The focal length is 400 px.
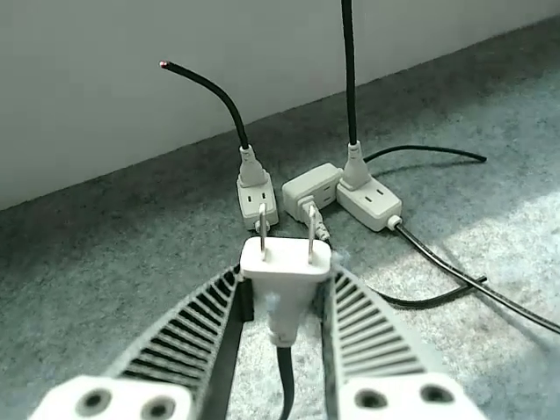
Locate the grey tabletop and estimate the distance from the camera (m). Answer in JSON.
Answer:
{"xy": [105, 288], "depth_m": 0.303}

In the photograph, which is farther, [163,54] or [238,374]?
[163,54]

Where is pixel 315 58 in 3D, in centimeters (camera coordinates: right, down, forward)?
(3.7, -16.0, 42.1)

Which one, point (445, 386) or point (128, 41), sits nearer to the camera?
point (445, 386)

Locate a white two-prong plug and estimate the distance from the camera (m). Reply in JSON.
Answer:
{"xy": [287, 260], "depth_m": 0.117}

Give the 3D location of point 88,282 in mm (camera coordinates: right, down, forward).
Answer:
(-149, 56, 309)

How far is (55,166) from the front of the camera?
386 millimetres

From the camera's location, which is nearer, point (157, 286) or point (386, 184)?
point (157, 286)

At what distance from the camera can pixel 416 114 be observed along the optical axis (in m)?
0.405

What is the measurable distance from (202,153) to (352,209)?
0.583ft

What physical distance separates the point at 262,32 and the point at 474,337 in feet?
1.041

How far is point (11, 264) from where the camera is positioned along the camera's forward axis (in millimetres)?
334

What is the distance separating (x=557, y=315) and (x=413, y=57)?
329 millimetres

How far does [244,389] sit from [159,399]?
0.177m

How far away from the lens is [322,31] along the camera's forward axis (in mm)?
406

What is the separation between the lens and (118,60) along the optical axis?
35.2cm

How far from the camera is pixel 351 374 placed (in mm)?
81

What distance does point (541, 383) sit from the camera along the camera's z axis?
0.711 feet

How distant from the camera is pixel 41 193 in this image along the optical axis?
396 mm
